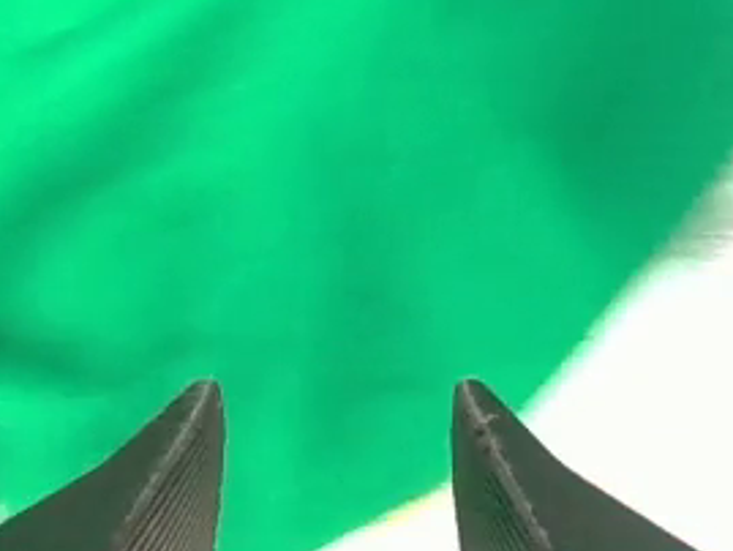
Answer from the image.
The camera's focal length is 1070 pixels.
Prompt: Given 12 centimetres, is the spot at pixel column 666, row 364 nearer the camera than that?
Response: No.

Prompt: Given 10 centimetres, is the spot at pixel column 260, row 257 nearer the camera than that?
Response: No.

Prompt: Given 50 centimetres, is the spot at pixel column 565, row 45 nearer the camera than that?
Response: Yes.

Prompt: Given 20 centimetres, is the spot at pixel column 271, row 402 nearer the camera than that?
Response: No.

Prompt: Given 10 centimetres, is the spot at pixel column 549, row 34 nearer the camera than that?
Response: No.

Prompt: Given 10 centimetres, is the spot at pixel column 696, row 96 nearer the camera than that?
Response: No.

